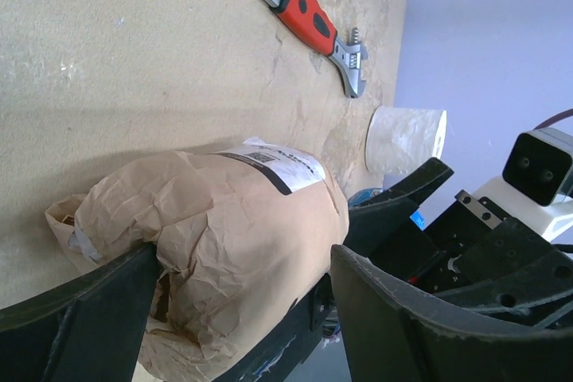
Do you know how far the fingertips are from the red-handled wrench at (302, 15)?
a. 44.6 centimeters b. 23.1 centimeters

b. 23.1 centimeters

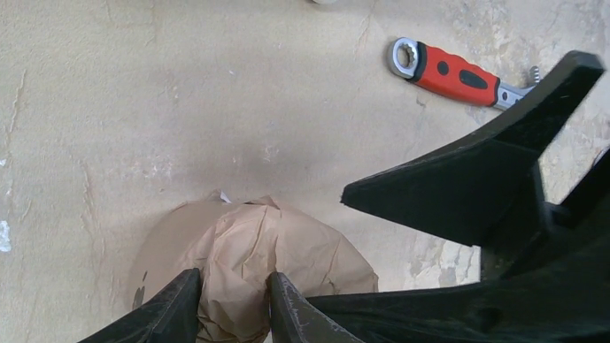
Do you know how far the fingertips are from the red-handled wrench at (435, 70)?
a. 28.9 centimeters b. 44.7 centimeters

a. 28.9 centimeters

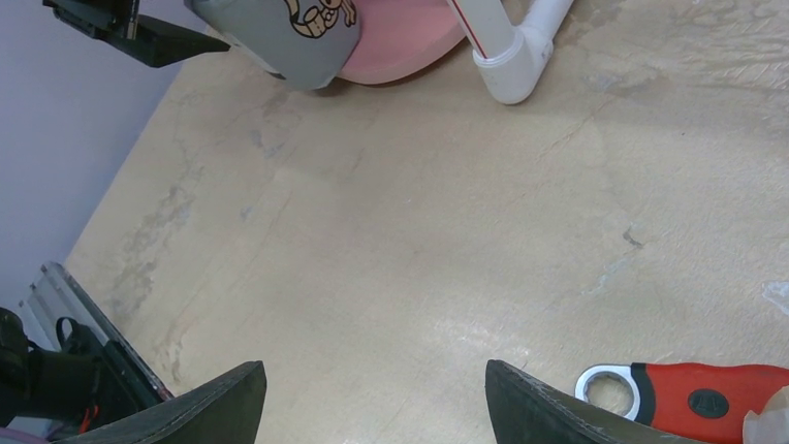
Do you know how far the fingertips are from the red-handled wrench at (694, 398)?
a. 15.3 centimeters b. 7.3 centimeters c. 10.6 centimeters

a. 15.3 centimeters

